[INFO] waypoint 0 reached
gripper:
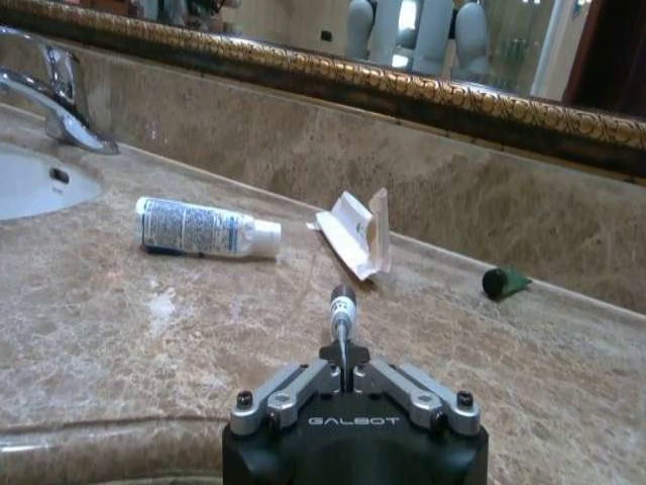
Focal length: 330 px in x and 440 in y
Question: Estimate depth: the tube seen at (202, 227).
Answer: 12.7 inches from the camera.

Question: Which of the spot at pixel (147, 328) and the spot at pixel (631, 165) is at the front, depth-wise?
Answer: The spot at pixel (147, 328), by the look of it.

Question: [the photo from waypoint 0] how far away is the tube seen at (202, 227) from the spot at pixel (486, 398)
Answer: It's about 10.6 inches.

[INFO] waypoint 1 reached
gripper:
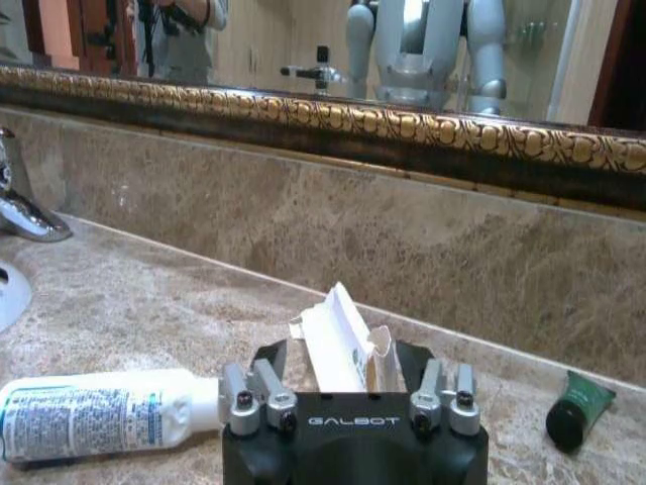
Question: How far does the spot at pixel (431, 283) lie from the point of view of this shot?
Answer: Roughly 14.7 inches from the viewpoint.

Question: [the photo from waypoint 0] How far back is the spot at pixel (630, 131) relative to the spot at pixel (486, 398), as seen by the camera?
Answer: Roughly 6.0 inches farther from the camera.

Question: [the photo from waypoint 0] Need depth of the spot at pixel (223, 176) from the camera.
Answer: 23.4 inches.

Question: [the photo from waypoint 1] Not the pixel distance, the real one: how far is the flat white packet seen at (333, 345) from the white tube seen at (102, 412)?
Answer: 6.9 inches

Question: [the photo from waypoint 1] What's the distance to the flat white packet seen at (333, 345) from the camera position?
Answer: Its depth is about 11.8 inches.

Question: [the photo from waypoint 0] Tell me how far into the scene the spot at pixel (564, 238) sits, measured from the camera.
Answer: Estimated at 17.6 inches.

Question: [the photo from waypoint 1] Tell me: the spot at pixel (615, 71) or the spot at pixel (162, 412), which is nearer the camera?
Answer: The spot at pixel (162, 412) is nearer the lens.

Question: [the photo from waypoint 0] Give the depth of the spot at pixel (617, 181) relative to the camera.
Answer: About 16.4 inches from the camera.

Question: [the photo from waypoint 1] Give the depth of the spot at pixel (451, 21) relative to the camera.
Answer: Depth: 39.8 inches.

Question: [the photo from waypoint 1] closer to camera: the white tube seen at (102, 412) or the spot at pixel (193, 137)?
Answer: Pretty sure it's the white tube seen at (102, 412).

